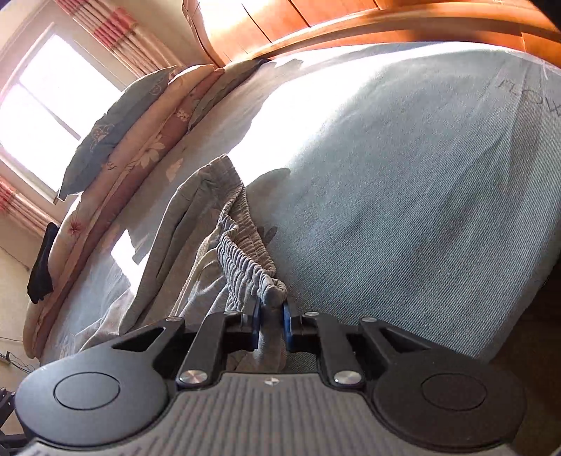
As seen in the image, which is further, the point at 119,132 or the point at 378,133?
the point at 119,132

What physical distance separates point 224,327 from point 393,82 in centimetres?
35.9

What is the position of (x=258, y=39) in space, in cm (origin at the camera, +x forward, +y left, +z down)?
(75.8, 4.8, -74.9)

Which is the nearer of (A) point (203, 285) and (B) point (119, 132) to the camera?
(A) point (203, 285)

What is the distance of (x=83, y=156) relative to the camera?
2.635 feet

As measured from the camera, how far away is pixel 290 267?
0.235 meters

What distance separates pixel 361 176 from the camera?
0.767ft

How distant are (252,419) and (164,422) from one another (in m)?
0.018

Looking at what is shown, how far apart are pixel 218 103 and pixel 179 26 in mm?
1533

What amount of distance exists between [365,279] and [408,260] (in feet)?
0.114

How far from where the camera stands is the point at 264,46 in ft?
2.537

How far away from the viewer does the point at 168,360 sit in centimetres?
6.7

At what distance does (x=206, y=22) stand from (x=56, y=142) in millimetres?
2075

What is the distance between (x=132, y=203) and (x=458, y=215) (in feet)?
3.183

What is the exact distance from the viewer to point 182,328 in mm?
84

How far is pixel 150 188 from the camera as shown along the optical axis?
77.8 cm

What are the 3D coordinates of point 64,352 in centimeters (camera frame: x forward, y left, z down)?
(60.6, 68.7, 37.1)

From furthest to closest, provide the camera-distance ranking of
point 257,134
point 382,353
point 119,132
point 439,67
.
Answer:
point 119,132 > point 257,134 > point 439,67 > point 382,353

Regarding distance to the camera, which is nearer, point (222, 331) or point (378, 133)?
point (222, 331)

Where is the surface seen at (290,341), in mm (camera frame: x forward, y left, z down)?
(91, -7, 37)

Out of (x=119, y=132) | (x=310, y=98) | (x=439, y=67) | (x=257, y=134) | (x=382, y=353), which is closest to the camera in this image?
(x=382, y=353)

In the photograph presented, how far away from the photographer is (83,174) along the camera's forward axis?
0.821m

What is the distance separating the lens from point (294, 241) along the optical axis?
0.248 m
